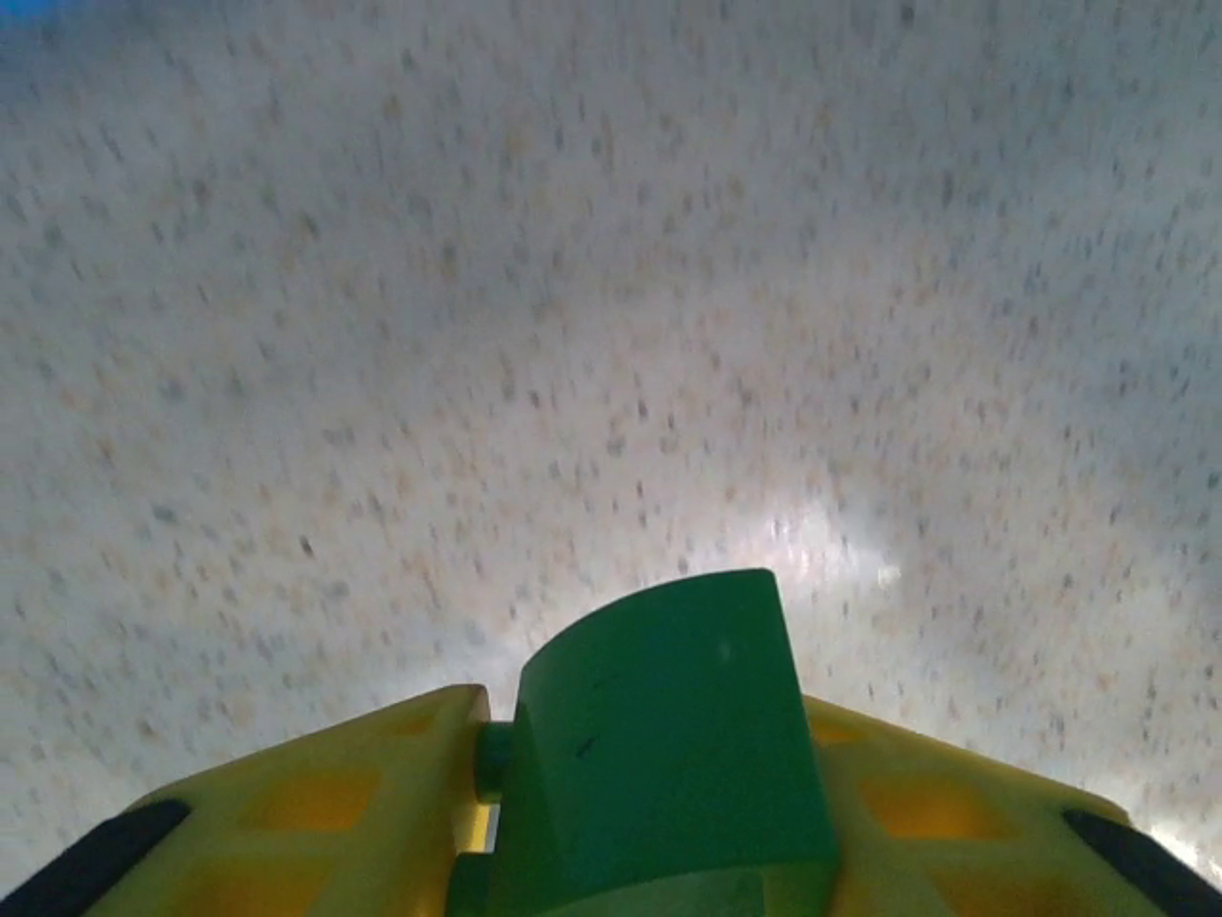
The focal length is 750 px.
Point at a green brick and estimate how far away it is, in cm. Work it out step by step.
Position in the image: (659, 726)
Edge pixels: (661, 585), (667, 875)
Apparent size = √((667 − 661)² + (875 − 585)²) = 290 px
Real size ≈ 2.9 cm
Distance from the camera = focal length × real size ÷ apparent size = 750 × 2.9 ÷ 290 = 7.5 cm
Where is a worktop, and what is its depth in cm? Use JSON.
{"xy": [573, 287], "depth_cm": 15.9}
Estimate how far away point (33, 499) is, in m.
0.152
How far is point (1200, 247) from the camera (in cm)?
17.9
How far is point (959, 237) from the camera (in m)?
0.169
